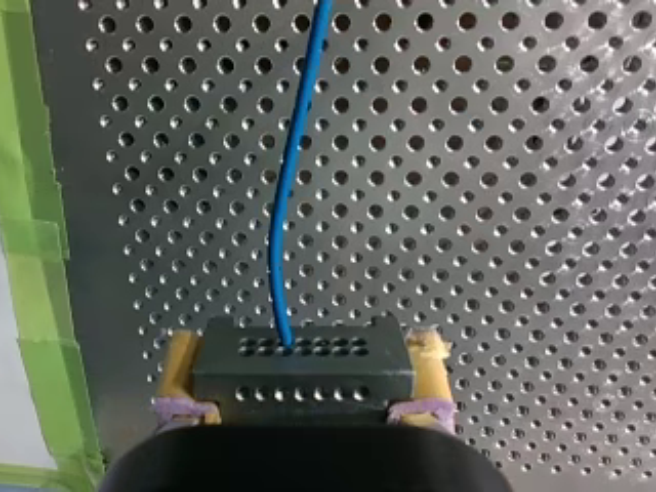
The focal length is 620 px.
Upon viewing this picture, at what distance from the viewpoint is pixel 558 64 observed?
30.9 cm

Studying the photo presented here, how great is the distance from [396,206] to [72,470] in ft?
1.08

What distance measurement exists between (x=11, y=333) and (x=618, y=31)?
40.0cm

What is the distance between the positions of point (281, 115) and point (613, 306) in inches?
8.86

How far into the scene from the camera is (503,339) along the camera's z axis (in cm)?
38.8

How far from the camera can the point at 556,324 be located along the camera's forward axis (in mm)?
381

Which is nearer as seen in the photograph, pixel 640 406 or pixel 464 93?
pixel 464 93

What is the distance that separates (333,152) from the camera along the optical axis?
0.34m

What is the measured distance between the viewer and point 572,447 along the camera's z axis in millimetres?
422

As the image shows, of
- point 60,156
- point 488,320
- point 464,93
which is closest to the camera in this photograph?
point 464,93

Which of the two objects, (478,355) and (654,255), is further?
(478,355)

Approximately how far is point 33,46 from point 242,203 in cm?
13.6

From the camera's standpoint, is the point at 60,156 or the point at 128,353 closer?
the point at 60,156

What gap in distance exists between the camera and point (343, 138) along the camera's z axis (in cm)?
33.7

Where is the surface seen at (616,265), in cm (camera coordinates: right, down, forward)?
(16.2, 1.1, 35.7)

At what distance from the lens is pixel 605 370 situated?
15.41 inches

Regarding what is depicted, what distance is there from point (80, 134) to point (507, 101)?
22.9 cm

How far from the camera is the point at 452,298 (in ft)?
1.23

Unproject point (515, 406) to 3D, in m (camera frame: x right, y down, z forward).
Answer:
(0.123, 0.106, 0.411)

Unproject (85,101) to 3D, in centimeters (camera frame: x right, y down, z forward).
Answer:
(-13.2, -7.8, 33.2)

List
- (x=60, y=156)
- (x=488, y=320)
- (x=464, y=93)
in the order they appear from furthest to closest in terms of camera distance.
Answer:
1. (x=488, y=320)
2. (x=60, y=156)
3. (x=464, y=93)

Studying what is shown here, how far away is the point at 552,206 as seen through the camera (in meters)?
0.34

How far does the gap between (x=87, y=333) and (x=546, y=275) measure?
0.29m
